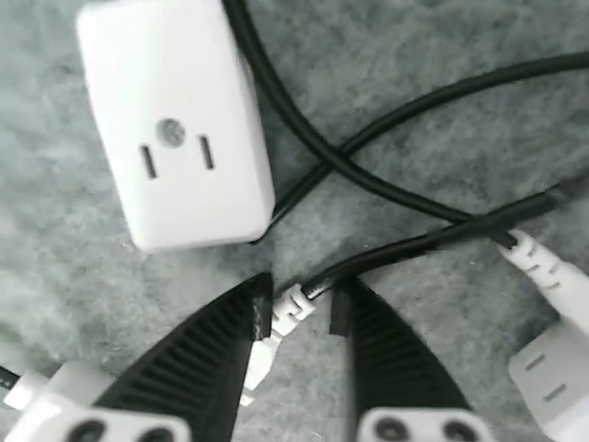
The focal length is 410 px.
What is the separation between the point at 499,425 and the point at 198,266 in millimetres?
119

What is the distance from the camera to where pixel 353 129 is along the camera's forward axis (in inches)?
3.95

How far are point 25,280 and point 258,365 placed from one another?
7.4 cm

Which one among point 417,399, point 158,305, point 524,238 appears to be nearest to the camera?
point 417,399

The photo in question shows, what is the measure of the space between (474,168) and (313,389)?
89 mm

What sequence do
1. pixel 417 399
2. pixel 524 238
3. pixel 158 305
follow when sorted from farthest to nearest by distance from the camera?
pixel 158 305, pixel 524 238, pixel 417 399

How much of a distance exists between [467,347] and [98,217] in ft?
0.380

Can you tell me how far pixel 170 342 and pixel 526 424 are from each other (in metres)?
0.129

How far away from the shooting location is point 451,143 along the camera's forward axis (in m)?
0.102

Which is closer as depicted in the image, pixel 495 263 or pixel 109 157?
pixel 109 157

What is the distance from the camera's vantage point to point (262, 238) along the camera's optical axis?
0.374 feet

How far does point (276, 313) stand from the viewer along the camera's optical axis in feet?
0.401

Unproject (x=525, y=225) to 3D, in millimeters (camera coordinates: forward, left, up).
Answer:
(112, -59, -1)

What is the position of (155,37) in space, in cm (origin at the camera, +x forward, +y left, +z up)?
(7.4, 2.6, 3.3)

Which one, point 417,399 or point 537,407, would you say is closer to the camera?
point 417,399

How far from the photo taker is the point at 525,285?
0.396 feet

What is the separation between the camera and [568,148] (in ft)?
0.334

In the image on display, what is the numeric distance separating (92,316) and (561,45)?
0.473 feet

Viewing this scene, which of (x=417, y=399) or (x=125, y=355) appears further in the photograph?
(x=125, y=355)

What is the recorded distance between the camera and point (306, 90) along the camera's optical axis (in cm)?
9.7

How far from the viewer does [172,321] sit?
0.422ft

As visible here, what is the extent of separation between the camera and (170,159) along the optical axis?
3.23 inches

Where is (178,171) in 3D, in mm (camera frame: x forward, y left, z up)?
(83, 25, 10)
